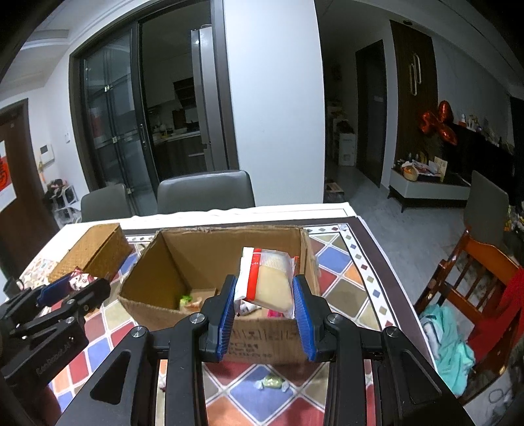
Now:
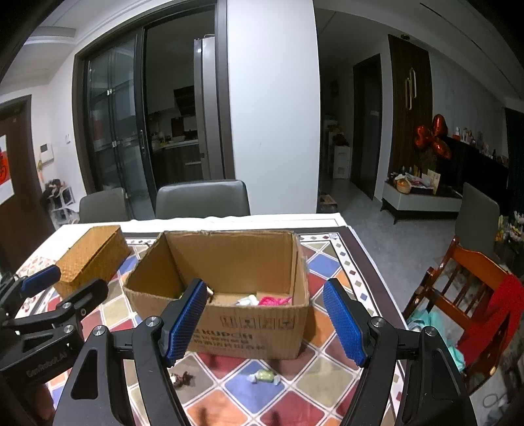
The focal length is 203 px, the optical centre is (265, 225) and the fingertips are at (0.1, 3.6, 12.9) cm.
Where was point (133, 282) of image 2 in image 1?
[127, 288]
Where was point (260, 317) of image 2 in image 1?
[265, 329]
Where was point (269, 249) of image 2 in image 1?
[275, 245]
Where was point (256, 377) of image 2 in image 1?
[263, 383]
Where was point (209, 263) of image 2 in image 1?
[211, 261]
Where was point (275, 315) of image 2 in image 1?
[282, 327]
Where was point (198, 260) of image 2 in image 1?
[198, 258]
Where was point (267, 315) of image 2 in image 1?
[273, 327]
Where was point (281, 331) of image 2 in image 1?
[289, 340]
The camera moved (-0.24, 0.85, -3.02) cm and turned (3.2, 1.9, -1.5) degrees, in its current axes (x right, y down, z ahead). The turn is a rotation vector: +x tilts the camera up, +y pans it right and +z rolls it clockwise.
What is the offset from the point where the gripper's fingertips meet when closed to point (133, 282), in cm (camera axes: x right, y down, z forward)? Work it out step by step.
Match in image 1: (127, 288)
Lens distortion: too large to triangulate
Estimated depth: about 22.3 cm
Right of the camera: about -17.8 cm
Down from the camera: about 7.7 cm
From the fingertips = (right, down, depth) - fingertips = (-17.8, 7.7, 22.3) - (0.1, 3.6, 12.9) = (-17.9, 4.1, 9.4) cm
If I closed now, would that point be between the fingertips? no
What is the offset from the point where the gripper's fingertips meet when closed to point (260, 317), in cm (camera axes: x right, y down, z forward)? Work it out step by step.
Match in image 1: (265, 329)
Lens distortion: small
Without the rotation = (265, 329) rotated by (-3.2, -1.9, 1.5) degrees = (255, 344)
Parallax in y = 344 - 317 = 27 px
Pixels from centre = 344 - 225 = 119 px
Depth = (focal length * move down - pixels from centre * move ahead) / parallax = (203 * 0.85 - 119 * (-3.02)) / 27 = (172.55 - (-359.38)) / 27 = 531.93 / 27 = 19.7 cm
Right of the camera: about -0.5 cm
Down from the camera: about 9.6 cm
From the fingertips = (right, down, depth) - fingertips = (-0.5, 9.6, 19.7) - (0.1, 3.6, 12.9) = (-0.6, 6.0, 6.8) cm
If I closed now, would that point be between the fingertips? no
